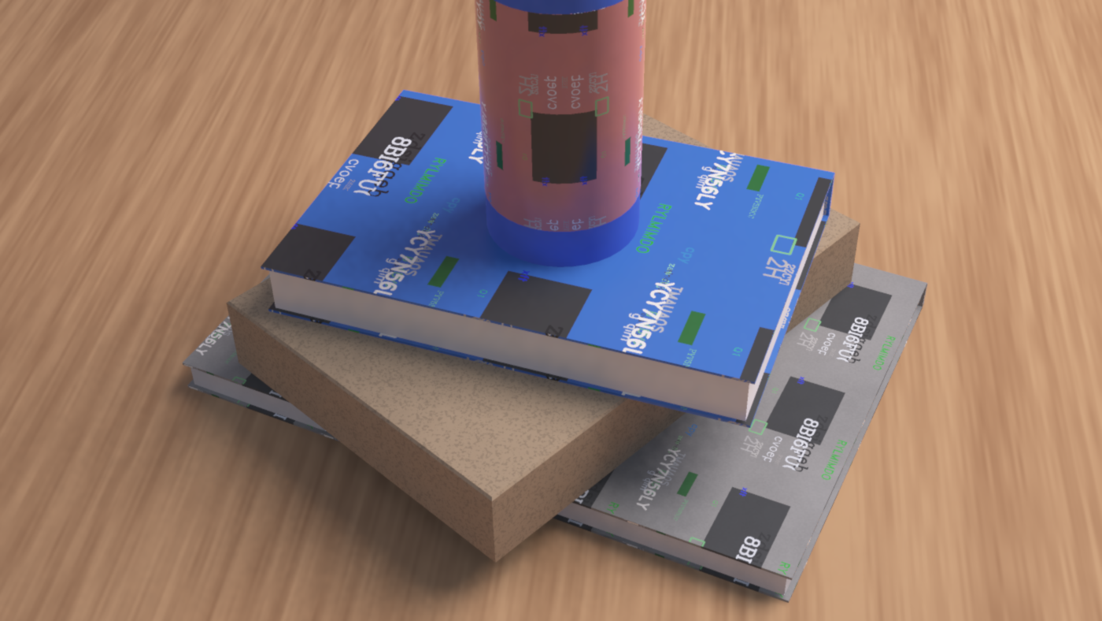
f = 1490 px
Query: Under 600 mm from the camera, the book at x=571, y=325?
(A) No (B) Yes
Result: B
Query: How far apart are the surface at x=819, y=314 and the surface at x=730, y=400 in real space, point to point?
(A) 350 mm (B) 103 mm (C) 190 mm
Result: B
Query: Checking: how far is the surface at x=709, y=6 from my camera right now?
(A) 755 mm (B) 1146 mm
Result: A
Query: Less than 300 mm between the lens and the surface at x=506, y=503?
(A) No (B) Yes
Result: A
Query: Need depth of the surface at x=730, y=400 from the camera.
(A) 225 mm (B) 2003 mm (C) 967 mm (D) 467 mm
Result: D
